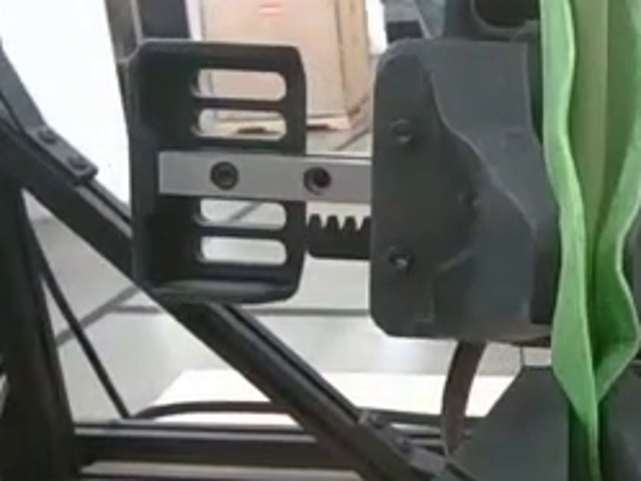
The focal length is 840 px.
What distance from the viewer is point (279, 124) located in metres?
0.200

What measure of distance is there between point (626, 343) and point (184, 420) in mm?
514

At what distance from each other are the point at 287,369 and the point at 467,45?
0.314 metres

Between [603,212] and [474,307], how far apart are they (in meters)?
0.063

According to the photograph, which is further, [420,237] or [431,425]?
[431,425]

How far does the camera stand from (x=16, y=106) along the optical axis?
17.80 inches

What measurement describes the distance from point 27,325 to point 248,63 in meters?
0.340

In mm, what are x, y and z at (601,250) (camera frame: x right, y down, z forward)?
(34, 1, 95)

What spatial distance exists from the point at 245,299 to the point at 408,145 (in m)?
0.056

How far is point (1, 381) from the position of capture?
0.493 m

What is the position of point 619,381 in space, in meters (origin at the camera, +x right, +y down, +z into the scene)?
(0.034, 0.016, 0.091)

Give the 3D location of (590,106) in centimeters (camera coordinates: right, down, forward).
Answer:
(3.3, -1.6, 9.7)

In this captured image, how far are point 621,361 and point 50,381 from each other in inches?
18.12

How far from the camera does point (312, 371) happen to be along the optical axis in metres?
0.456

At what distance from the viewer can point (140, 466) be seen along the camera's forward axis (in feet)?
1.768

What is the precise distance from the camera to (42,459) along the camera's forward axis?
516 millimetres

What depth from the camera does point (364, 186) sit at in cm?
18.1

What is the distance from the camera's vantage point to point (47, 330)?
0.501m

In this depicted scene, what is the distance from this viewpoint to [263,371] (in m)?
0.449
